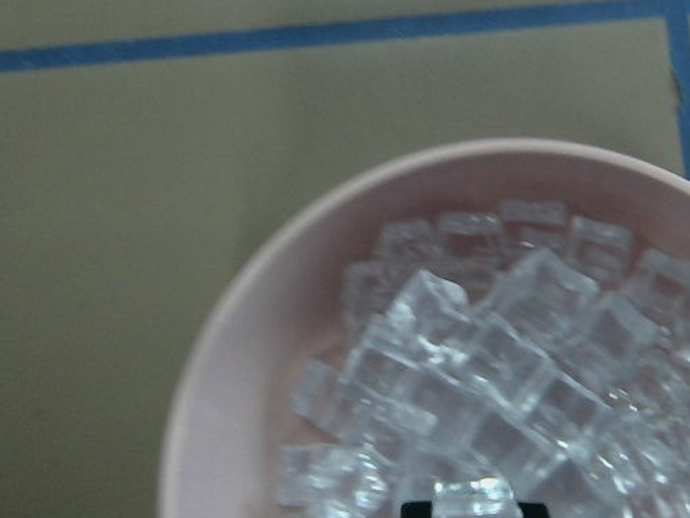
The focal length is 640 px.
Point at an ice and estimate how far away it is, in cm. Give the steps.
Location: (481, 503)
Opposite edges: (433, 504), (515, 504)
Apparent size = 515 − 433 = 82 px
True size ≈ 1.9 cm
Distance = focal length × true size ÷ apparent size = 640 × 1.9 ÷ 82 = 14.8 cm
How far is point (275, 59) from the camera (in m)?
0.287
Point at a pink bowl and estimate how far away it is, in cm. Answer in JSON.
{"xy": [276, 315], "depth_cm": 20.8}
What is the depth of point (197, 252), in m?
0.280
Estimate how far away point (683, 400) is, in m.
0.215
